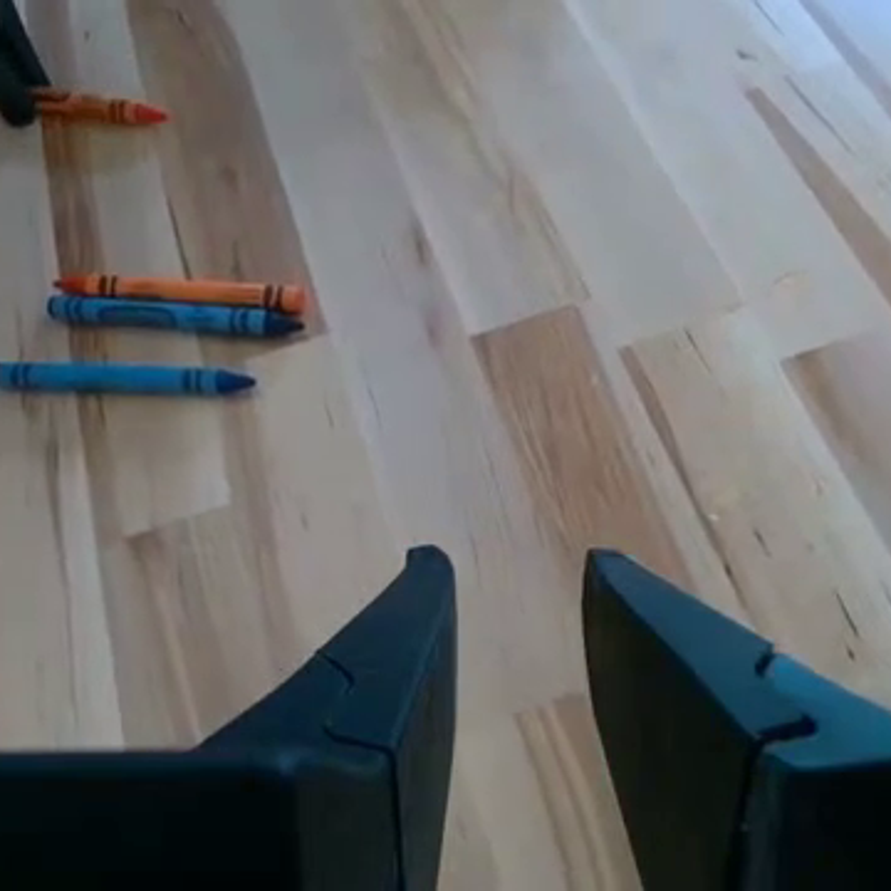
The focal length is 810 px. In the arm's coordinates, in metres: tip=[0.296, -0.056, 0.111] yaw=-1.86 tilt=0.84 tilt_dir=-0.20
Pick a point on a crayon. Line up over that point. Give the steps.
Crayon: at (77, 310)
Going straight down, the gripper lands at: (534, 720)
Gap right in the image: about -0.153 m
Gap up in the image: about 0.136 m
Image right, in the arm's axes = (cos(yaw), sin(yaw)) = (cos(-1.86), sin(-1.86)) = (-0.285, -0.958)
Image up, in the arm's axes = (-sin(yaw), cos(yaw)) = (0.958, -0.285)
Move = gap right * image right + gap up * image up = -0.153 * (-0.285, -0.958) + 0.136 * (0.958, -0.285) = (0.174, 0.108) m
New position = tip + move = (0.296, -0.056) + (0.174, 0.108) = (0.470, 0.052) m
Length of the move = sqrt(0.174^2 + 0.108^2) = 0.205 m
Already lined up (within 0.02 m)? 0.205 >= 0.02, so no
